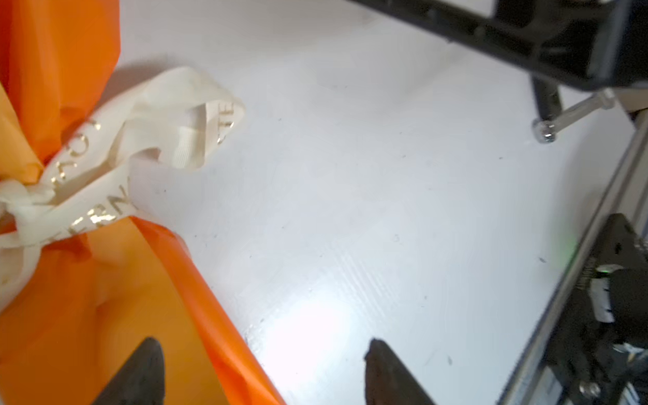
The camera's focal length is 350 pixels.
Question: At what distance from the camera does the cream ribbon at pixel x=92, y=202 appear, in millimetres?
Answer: ~125mm

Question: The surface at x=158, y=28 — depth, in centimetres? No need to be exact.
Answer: ~20cm

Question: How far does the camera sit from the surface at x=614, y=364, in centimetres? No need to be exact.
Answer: ~36cm

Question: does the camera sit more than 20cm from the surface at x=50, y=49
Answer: No

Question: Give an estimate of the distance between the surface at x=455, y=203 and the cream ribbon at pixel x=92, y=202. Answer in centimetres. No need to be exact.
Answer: ~27cm

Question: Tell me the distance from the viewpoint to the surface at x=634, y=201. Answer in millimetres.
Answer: ~466mm

